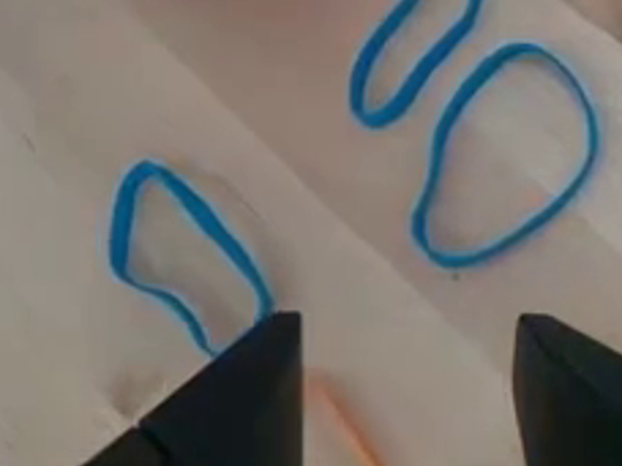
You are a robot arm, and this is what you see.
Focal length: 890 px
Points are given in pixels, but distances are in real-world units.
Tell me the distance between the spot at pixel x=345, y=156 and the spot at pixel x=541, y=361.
7.3 in.
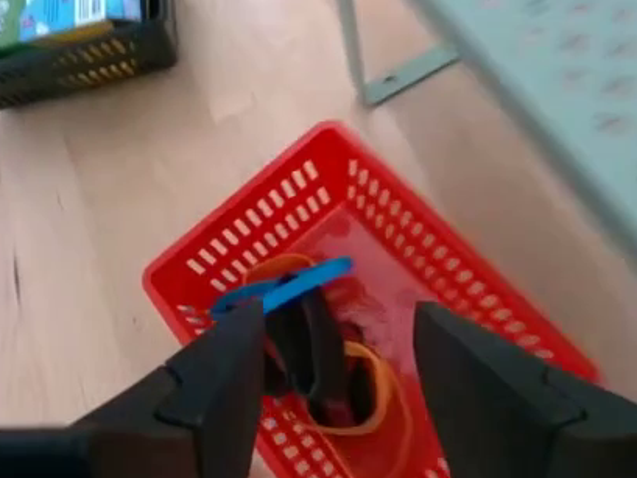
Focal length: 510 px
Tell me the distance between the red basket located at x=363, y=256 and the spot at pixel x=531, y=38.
5.8 in.
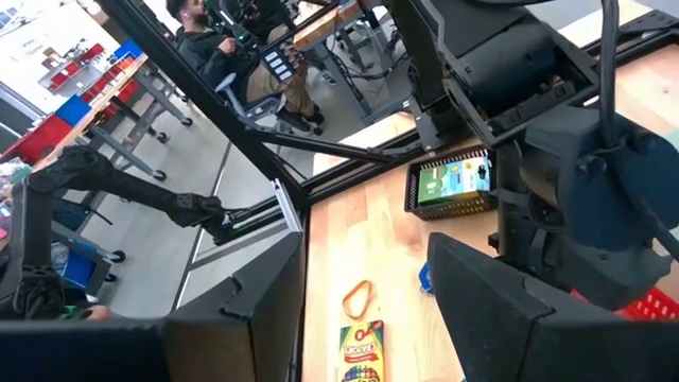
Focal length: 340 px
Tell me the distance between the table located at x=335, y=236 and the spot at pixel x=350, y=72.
83.4 in.
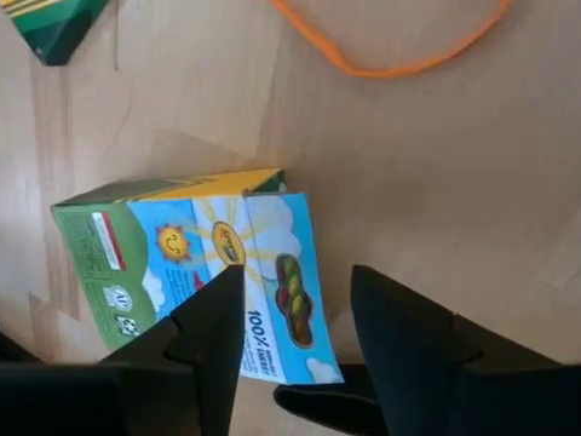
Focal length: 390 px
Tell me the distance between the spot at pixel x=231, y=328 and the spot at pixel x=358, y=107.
3.0 in.
